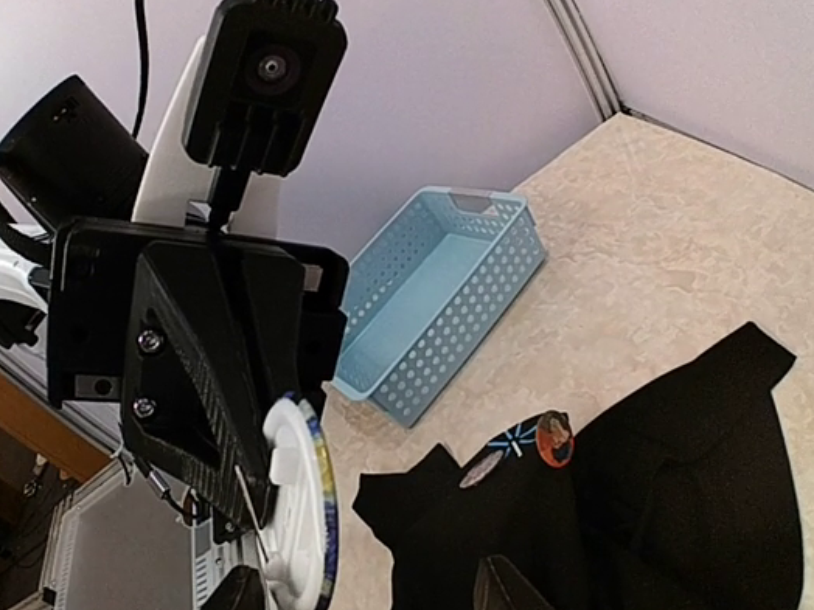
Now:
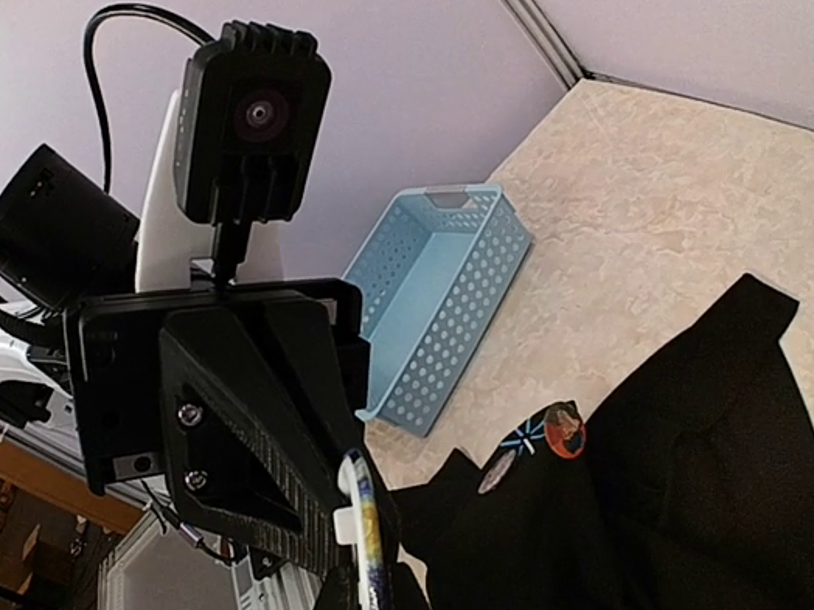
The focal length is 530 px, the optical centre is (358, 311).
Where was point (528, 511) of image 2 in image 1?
[508, 510]
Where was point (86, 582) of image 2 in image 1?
[33, 525]
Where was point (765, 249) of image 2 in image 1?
[770, 302]
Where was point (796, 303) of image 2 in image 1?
[793, 358]
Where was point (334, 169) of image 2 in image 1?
[364, 154]
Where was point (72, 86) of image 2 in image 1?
[123, 22]
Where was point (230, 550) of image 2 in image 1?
[193, 508]
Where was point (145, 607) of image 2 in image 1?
[95, 554]
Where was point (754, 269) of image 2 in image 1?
[757, 319]
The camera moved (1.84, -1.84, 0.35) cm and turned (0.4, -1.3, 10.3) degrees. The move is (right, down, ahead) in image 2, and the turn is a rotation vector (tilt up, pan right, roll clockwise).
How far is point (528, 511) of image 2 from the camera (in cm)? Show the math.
Same point in image 1: (508, 510)
Lens distortion: too large to triangulate
Depth ~ 33.3 cm
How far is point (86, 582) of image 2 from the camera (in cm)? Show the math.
Same point in image 1: (33, 525)
Lens distortion: too large to triangulate
Depth ~ 275.1 cm
